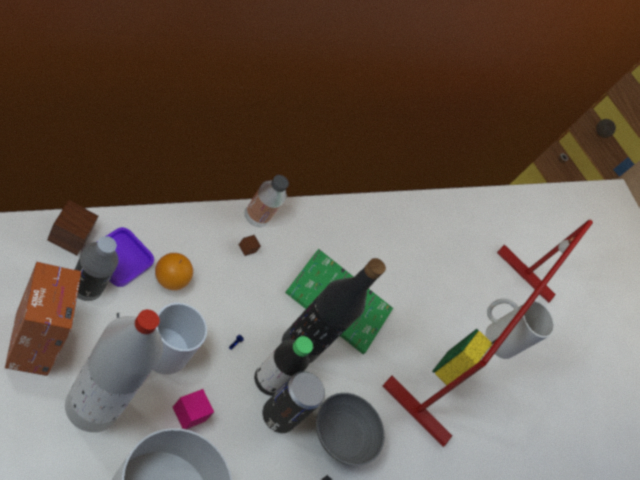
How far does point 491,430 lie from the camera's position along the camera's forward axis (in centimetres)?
177.2

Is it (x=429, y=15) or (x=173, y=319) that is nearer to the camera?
(x=173, y=319)

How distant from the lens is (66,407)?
1418 millimetres

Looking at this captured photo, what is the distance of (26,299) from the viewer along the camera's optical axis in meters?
1.343

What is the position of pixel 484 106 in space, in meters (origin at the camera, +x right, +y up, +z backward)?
(0.412, 0.335, -2.288)

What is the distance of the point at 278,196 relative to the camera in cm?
171.3

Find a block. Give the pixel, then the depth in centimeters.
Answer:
(249,245), 171.5 centimeters

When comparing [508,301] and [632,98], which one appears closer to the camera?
[508,301]

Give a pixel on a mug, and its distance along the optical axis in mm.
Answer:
(179, 334), 1577 mm

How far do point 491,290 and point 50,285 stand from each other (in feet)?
3.264

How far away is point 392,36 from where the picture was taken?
6.201 feet

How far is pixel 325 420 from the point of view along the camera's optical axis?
161.3cm

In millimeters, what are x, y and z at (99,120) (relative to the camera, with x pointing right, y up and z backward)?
(-438, 237, -1812)

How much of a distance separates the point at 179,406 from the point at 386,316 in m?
0.487

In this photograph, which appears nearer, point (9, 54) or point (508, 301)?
point (9, 54)

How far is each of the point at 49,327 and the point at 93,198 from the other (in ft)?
2.601

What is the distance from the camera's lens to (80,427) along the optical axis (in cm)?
141.6

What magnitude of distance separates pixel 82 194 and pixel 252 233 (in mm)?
485

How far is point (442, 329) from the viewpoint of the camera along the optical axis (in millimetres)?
1851
